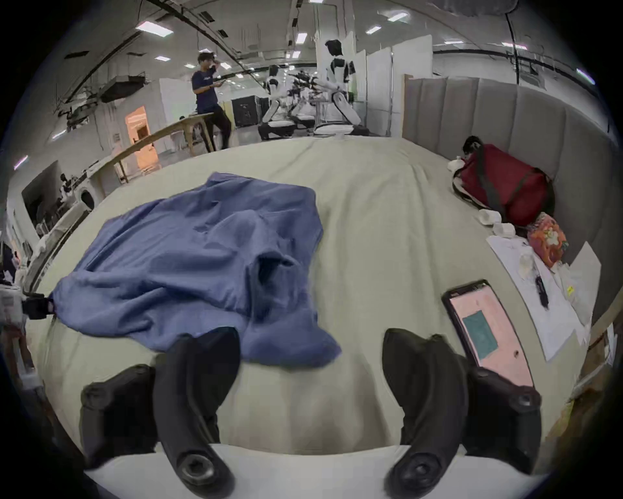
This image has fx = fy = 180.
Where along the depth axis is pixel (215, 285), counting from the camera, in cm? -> 15.9 cm
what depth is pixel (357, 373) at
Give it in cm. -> 11.2 cm
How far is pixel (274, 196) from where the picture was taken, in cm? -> 24.5 cm
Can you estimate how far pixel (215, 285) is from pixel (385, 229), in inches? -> 8.3 in
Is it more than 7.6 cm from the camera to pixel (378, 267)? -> yes
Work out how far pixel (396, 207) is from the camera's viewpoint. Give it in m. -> 0.268 m
